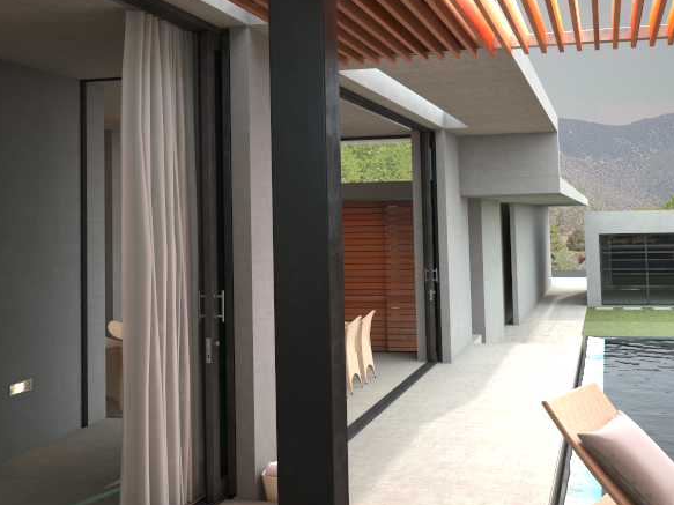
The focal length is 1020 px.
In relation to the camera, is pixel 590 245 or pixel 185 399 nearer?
pixel 185 399

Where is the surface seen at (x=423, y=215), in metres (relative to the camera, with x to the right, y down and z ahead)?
(1.23, -0.53, 14.63)

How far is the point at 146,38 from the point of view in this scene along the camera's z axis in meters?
5.87

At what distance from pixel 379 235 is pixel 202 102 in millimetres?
13073

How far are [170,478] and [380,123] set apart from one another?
792cm

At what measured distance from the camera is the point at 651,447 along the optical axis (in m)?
5.19

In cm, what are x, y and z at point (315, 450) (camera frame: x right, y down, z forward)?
(-5, 41, 218)

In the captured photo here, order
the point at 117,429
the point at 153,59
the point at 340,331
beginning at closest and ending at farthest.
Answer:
1. the point at 340,331
2. the point at 153,59
3. the point at 117,429

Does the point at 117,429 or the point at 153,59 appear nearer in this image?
the point at 153,59

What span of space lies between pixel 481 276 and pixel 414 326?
5.24 feet

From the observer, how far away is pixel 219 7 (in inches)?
232

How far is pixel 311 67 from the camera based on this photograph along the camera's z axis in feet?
7.06

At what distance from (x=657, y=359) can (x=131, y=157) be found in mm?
10519

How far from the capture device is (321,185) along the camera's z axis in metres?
2.15

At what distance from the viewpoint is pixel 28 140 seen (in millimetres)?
7859

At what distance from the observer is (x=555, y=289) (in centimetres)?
3778

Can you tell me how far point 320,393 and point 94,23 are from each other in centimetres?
464

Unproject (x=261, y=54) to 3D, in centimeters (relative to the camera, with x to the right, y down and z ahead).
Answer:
(-50, -131, 666)

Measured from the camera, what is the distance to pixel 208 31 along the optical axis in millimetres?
6292

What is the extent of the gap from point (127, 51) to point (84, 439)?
3713mm

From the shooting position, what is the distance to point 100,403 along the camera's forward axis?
9.05 m

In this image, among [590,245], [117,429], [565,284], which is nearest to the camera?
[117,429]

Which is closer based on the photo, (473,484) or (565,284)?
(473,484)
